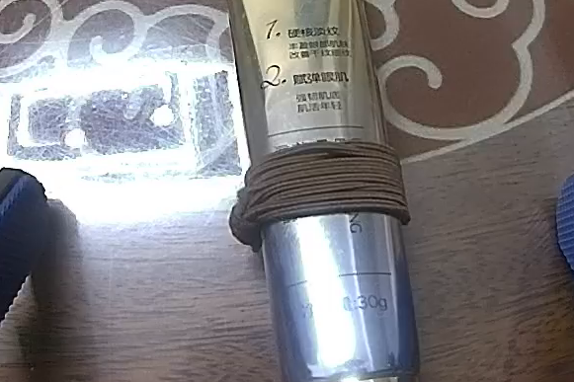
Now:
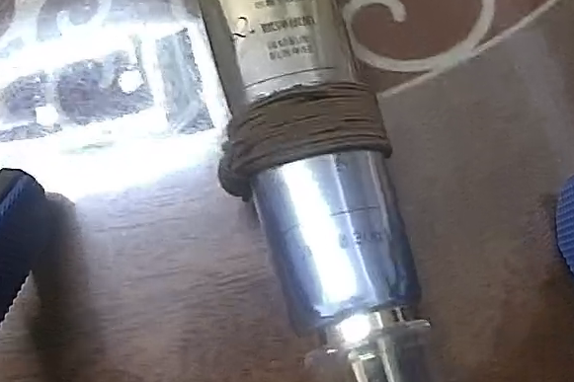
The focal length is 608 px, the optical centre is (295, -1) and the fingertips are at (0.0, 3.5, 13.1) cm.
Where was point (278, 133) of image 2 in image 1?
[295, 186]
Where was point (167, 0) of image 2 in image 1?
[203, 40]
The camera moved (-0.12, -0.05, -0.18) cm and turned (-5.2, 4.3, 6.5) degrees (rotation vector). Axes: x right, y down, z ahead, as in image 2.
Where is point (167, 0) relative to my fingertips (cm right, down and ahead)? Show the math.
Same point in image 1: (203, 40)
Lens distortion: small
Without the rotation = (203, 40) rotated by (5.2, -4.3, -6.5) degrees = (158, -2)
Shift in x = 158 - 167 = -9 px, too small to triangulate
Estimated depth ≈ 13.8 cm
Right of the camera = (x - centre x) * depth / focal length = (167 - 295) * 13.8 / 608 = -2.9 cm
Down from the camera = (y - centre y) * depth / focal length = (0 - (-1)) * 13.8 / 608 = 0.0 cm
Offset = (right, down, depth) - fingertips = (-2.9, 0.0, 13.8) - (0.0, 3.5, 13.1) = (-2.9, -3.5, 0.7) cm
If I closed now, would that point be between the fingertips? no
